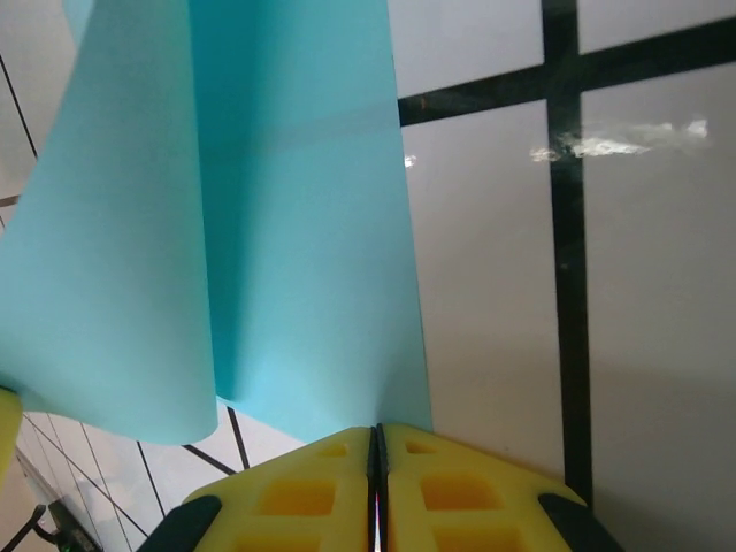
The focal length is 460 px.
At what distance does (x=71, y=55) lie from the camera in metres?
0.130

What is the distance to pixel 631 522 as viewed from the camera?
0.211 ft

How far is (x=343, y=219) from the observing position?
8.2cm

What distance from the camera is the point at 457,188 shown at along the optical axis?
65 millimetres

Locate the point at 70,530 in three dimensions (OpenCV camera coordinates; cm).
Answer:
(-29.3, 24.7, 44.4)

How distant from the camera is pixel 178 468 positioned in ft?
0.615

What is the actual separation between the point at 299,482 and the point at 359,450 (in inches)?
0.47

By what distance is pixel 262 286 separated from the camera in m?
0.105

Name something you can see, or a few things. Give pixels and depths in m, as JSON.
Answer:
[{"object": "paper", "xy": [309, 230], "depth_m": 0.089}]

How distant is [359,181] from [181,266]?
0.045m

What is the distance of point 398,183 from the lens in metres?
0.072

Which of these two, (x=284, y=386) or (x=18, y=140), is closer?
(x=284, y=386)

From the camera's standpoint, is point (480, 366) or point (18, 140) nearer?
point (480, 366)

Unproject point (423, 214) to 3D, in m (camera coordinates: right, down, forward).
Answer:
(0.009, -0.010, 0.071)

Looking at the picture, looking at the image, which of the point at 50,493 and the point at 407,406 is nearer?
the point at 407,406

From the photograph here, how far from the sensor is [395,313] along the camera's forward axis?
3.19 inches

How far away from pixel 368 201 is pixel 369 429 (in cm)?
4.2

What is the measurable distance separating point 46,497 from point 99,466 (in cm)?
38.1
